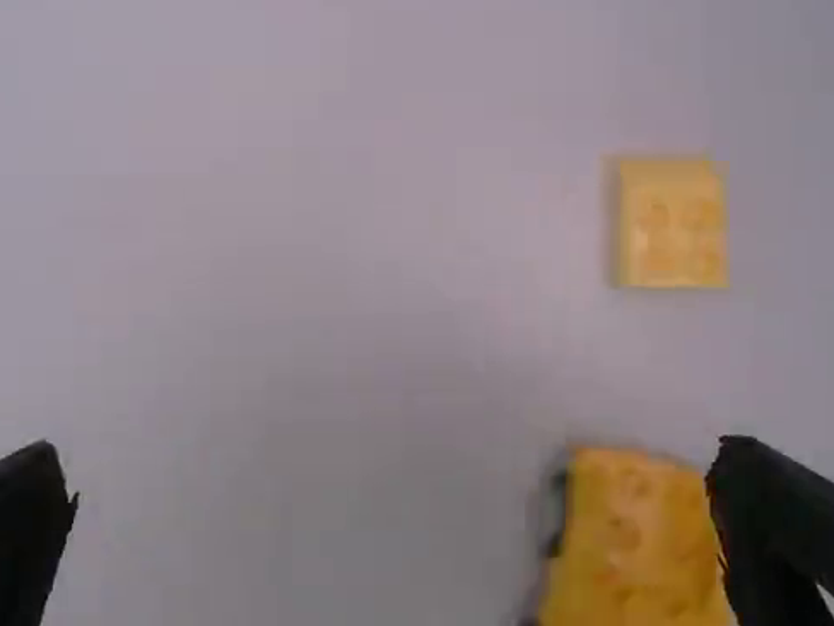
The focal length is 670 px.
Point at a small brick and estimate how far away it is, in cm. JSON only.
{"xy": [672, 223], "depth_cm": 22.3}
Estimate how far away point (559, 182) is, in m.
0.242
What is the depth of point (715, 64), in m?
0.243
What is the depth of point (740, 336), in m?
0.230
